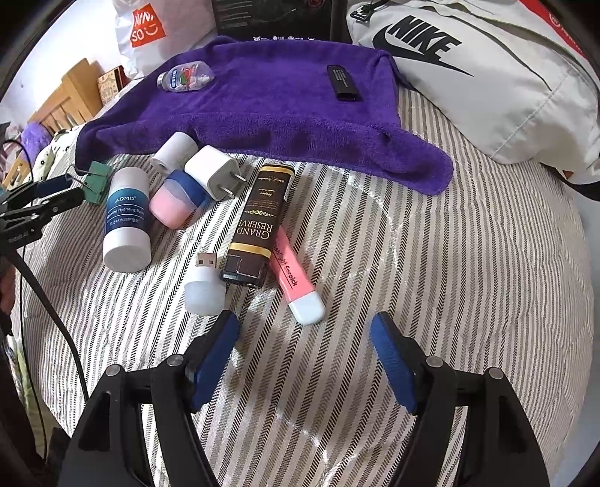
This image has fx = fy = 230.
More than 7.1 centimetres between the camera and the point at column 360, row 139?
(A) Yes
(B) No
(A)
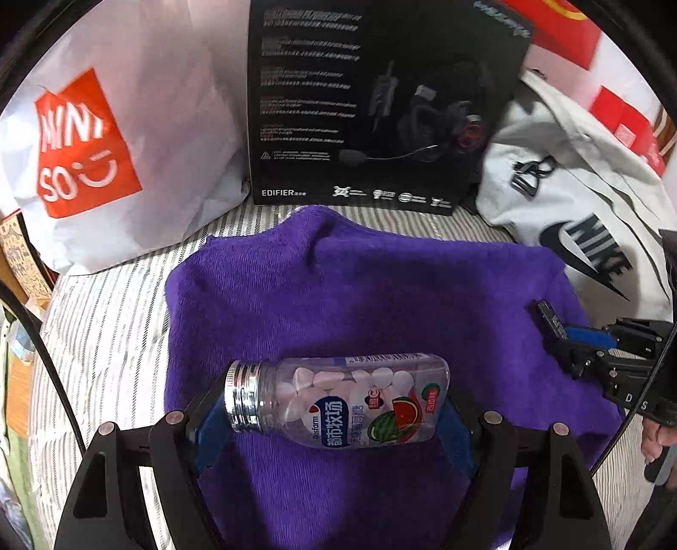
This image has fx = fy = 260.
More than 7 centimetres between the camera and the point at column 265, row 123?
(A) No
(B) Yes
(B)
